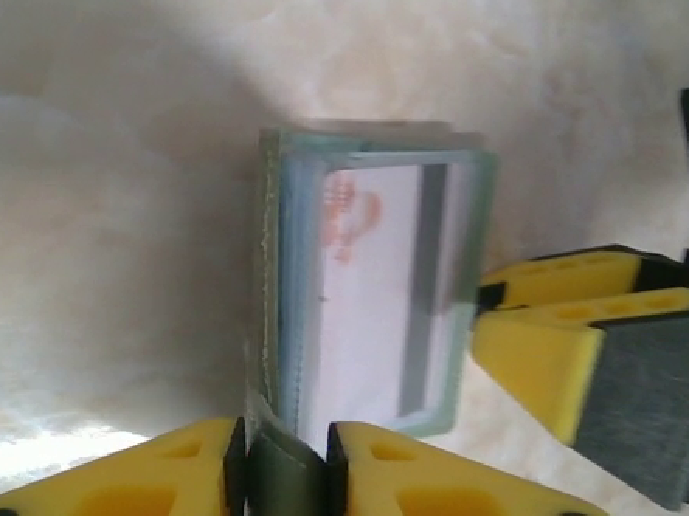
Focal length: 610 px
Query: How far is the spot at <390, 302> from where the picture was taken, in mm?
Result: It's 192 mm away.
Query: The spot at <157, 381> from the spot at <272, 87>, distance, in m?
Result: roughly 0.083 m
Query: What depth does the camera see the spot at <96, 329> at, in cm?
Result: The depth is 14.3 cm.
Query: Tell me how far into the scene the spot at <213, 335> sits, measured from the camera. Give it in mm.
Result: Maybe 166 mm.
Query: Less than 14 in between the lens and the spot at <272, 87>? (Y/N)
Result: Y
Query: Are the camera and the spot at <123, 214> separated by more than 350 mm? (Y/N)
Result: N
